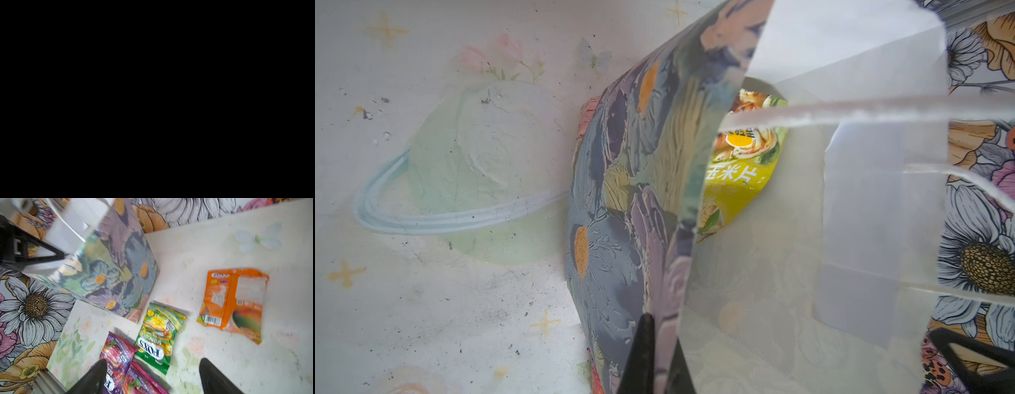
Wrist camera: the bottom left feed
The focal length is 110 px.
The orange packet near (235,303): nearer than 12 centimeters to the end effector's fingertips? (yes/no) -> no
